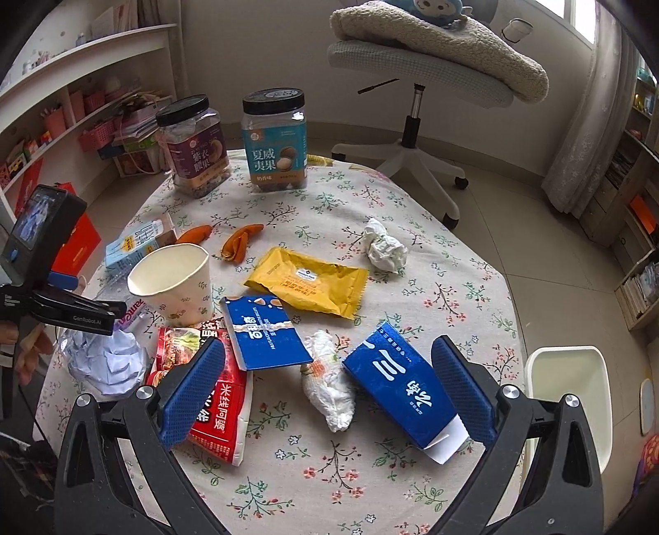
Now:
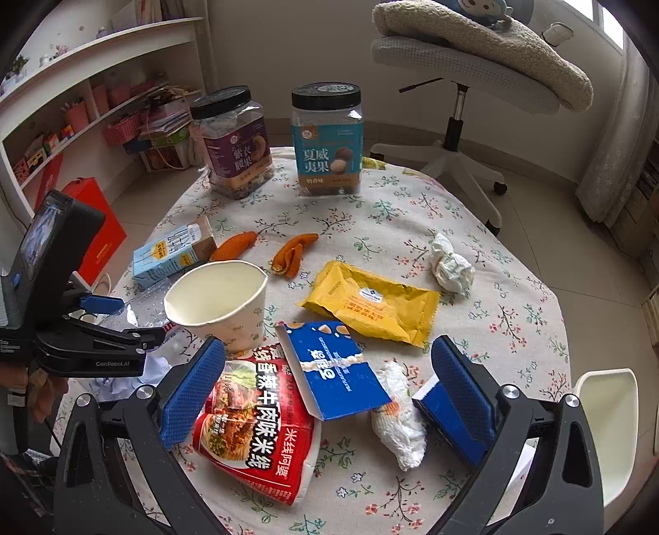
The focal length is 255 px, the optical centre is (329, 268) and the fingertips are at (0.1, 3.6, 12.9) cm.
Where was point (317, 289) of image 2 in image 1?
[257, 270]
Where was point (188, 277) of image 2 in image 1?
[147, 259]
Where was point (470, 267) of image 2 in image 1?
[402, 247]
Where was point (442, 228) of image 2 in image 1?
[381, 215]
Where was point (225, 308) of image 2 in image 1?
[174, 281]
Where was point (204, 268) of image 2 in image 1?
[160, 251]
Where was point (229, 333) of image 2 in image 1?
[179, 304]
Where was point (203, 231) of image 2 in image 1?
[165, 225]
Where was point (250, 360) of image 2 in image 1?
[196, 329]
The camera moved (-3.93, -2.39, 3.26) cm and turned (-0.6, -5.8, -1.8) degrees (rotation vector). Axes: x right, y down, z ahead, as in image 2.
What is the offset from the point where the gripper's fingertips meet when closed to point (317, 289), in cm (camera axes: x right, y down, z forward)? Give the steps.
Same point in image 1: (257, 270)
Lens distortion: small
With the camera's turn undone = (257, 270) rotated by (0.6, 5.8, 1.8) degrees = (284, 266)
Disparity in x = 284 − 317 = -33 px
Pixels from centre = 284 − 329 = -45 px
Depth = (focal length × move right − pixels from centre × move ahead) / disparity = (255 × (-3.93) − (-45) × 3.26) / (-33) = (-1002.15 − (-146.7)) / (-33) = -855.45 / (-33) = 25.9 cm
Right of the camera = (x − centre x) × depth / focal length = (317 − 329) × 25.9 / 255 = -1.2 cm
Down from the camera = (y − centre y) × depth / focal length = (289 − 268) × 25.9 / 255 = 2.1 cm
Offset = (right, down, depth) − fingertips = (-1.2, 2.1, 25.9) − (0.1, 3.6, 12.9) = (-1.3, -1.5, 13.0) cm
Would closing now pinch that exact spot? no
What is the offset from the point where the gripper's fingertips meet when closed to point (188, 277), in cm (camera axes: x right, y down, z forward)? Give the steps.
Same point in image 1: (147, 259)
Lens distortion: too large to triangulate
Depth ≈ 18.2 cm
Right of the camera ≈ -11.3 cm
Down from the camera ≈ 0.7 cm
Offset = (right, down, depth) − fingertips = (-11.3, 0.7, 18.2) − (0.1, 3.6, 12.9) = (-11.4, -2.9, 5.3) cm
Would closing now pinch that exact spot? no
